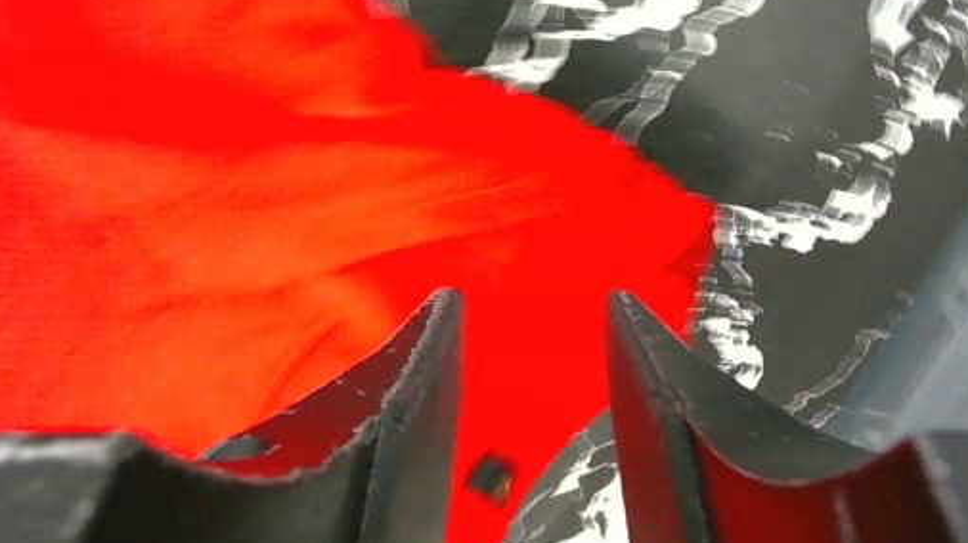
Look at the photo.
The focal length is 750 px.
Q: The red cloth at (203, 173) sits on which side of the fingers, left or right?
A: left
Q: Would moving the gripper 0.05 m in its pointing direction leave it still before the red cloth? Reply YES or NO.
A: YES
